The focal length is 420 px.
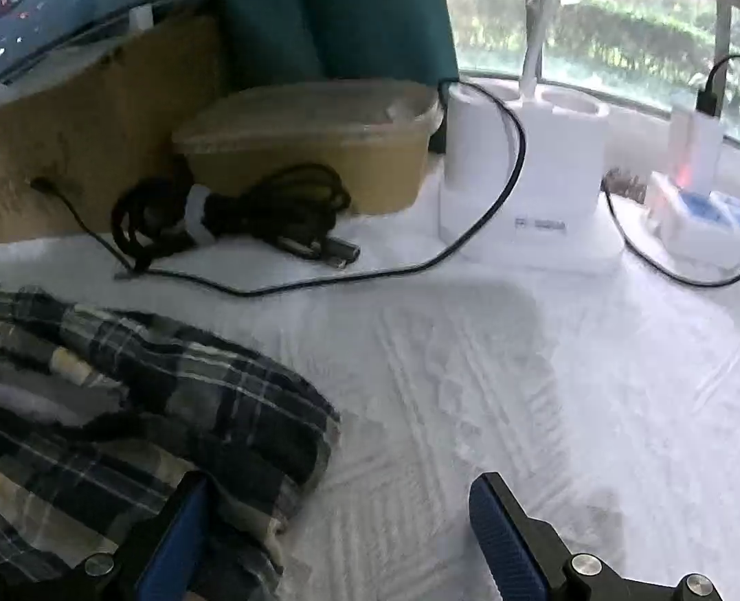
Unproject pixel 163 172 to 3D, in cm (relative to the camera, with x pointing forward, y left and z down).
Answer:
(24.4, 13.0, -8.8)

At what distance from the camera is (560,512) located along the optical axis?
0.350ft

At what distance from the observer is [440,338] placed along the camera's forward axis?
0.538 ft

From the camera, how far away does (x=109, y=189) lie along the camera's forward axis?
234 millimetres

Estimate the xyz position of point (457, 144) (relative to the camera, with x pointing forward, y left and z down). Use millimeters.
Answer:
(210, -46, -83)

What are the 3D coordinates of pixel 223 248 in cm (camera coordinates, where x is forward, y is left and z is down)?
(22.4, 8.0, -3.0)

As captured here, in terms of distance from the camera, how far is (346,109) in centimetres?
22.7

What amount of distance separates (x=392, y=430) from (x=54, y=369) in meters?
0.116

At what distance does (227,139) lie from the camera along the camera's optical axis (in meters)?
0.215

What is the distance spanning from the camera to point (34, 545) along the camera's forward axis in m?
0.076

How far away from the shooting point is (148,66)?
20.9cm

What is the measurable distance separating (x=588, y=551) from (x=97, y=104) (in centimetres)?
30.8

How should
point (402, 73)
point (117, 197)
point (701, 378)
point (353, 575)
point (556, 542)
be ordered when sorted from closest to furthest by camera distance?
1. point (556, 542)
2. point (353, 575)
3. point (701, 378)
4. point (117, 197)
5. point (402, 73)

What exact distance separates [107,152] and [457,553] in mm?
275

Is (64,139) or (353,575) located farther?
(64,139)

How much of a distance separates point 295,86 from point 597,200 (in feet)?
0.721

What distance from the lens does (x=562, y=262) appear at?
0.189 metres

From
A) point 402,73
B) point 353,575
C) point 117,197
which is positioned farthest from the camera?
point 402,73

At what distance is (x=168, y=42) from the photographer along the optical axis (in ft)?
0.720

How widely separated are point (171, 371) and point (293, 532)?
60mm

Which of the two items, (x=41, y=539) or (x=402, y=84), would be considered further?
(x=402, y=84)

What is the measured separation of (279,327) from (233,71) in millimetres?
246
